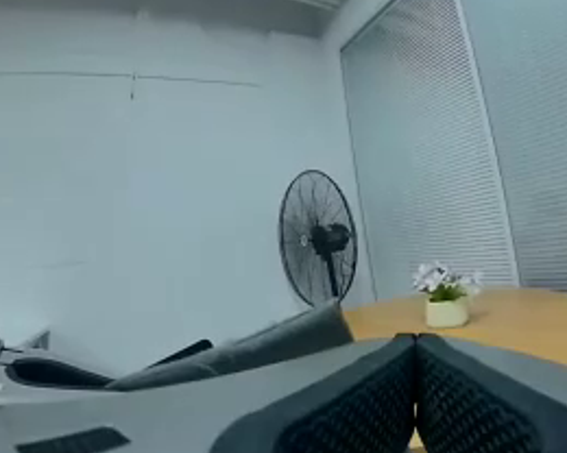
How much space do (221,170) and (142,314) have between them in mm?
922

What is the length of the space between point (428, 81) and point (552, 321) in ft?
4.109

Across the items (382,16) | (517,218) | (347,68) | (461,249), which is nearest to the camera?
(517,218)

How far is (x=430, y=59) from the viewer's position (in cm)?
136.0

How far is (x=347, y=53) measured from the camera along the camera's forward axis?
2.074 m

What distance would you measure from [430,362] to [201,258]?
78.51 inches

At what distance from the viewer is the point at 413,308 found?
115.4cm

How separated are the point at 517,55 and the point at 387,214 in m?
1.150

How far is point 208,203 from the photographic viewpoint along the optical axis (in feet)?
6.716

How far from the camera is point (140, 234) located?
194.0cm

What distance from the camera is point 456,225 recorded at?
1346 mm

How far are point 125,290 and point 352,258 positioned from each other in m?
1.264

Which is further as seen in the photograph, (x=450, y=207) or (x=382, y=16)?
(x=382, y=16)

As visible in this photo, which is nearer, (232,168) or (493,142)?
(493,142)

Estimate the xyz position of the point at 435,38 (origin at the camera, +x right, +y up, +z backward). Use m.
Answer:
(0.679, 0.923, -1.307)

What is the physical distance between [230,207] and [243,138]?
0.445 meters

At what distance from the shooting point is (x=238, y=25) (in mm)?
2179

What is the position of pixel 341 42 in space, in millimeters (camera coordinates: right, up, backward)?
(333, 1289, -2089)

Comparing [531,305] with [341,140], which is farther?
[341,140]

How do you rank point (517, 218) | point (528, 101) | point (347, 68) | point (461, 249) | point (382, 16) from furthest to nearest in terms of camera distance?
point (347, 68)
point (382, 16)
point (461, 249)
point (517, 218)
point (528, 101)

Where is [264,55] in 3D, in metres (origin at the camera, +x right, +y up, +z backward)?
(-0.191, 1.180, -2.209)

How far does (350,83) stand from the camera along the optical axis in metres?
2.074

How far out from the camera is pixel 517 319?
2.391ft
